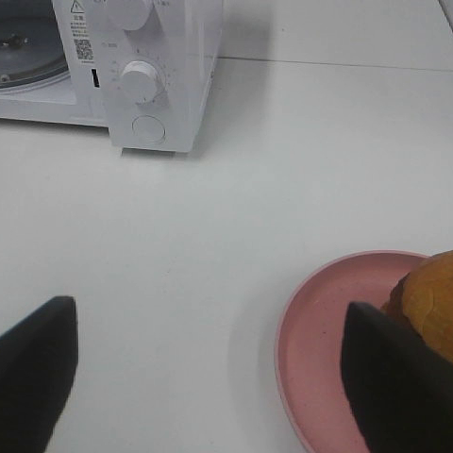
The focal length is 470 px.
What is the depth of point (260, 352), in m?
0.37
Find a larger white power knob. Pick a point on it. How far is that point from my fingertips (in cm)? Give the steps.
Where the fingertips would meet: at (235, 368), depth ≈ 11.6 cm
Larger white power knob: at (140, 79), depth ≈ 44.8 cm
Ahead = object depth - fingertip depth = 44.8 - 11.6 = 33.2 cm
Right of the fingertips ≈ -7.6 cm
Down from the fingertips ≈ -16.2 cm
Straight-line distance = sqrt(ahead^2 + right^2 + down^2) = sqrt(33.2^2 + (-7.6)^2 + (-16.2)^2) = 37.7 cm
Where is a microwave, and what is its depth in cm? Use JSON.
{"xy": [125, 66], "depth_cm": 45.6}
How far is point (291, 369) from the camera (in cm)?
34.9
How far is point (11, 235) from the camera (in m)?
0.47
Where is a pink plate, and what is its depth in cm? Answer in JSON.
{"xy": [363, 277], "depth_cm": 40.0}
